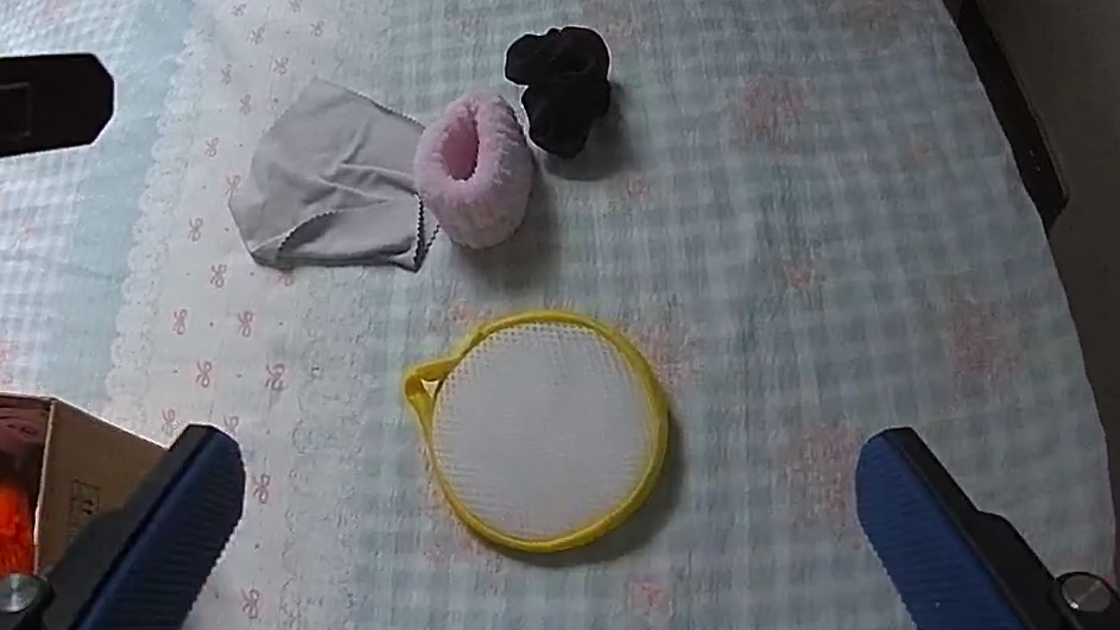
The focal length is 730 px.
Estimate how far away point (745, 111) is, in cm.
38.8
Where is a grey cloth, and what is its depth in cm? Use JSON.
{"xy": [327, 191], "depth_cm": 41.1}
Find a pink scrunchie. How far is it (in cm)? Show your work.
Location: (472, 164)
Endpoints: (441, 114), (514, 230)
Size in pixels = √((514 − 441)² + (230 − 114)²) = 137 px
True size ≈ 6.9 cm
Depth = focal length × true size ÷ size in pixels = 730 × 6.9 ÷ 137 = 36.8 cm
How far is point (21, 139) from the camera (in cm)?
10.8
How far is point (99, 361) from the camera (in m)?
0.39
